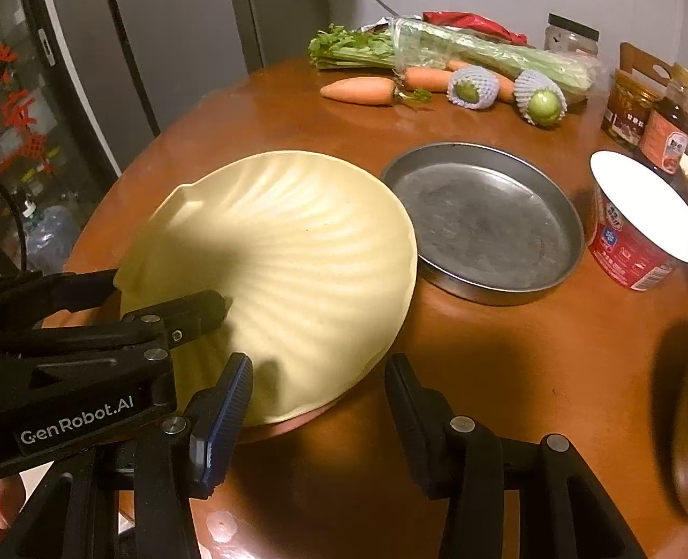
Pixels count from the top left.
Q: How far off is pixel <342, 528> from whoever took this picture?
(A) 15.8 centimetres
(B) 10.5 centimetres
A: B
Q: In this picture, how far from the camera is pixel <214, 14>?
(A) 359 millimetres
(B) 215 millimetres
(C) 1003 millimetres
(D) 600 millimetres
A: D
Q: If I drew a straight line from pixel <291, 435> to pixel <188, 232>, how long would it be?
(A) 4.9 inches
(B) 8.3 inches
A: A
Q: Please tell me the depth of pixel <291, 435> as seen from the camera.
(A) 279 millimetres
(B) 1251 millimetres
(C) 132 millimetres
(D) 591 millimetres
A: C
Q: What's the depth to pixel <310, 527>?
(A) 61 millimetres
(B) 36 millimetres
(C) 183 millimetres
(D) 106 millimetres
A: D
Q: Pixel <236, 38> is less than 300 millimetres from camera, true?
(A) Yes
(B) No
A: B
